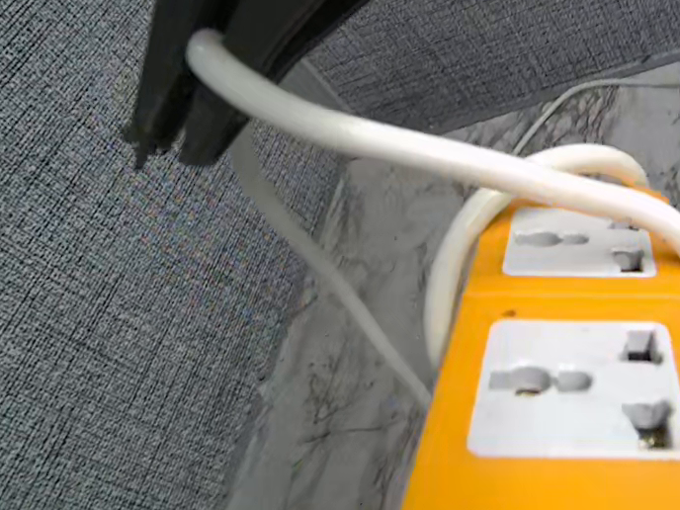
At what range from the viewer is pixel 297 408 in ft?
2.49

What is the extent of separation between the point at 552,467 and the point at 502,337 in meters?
0.02

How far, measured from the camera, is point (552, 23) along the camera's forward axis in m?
0.79

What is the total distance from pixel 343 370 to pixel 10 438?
0.28m

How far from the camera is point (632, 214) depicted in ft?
0.36

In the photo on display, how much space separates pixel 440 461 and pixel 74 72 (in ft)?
2.51

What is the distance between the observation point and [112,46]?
2.631ft

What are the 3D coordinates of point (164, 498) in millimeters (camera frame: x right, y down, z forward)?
(-162, 232, 814)

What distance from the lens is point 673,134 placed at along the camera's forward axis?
2.023 ft

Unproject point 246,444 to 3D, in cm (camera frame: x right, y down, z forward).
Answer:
(-8.2, 18.1, 78.1)

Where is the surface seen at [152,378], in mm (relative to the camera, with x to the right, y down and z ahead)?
(-176, 116, 811)

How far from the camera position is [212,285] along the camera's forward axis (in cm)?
86.4

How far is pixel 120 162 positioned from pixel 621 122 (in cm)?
53.3

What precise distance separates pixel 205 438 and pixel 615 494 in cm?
78.9

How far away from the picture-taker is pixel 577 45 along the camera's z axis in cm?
79.8

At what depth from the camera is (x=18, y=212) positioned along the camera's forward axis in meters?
0.73

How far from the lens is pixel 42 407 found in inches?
29.10
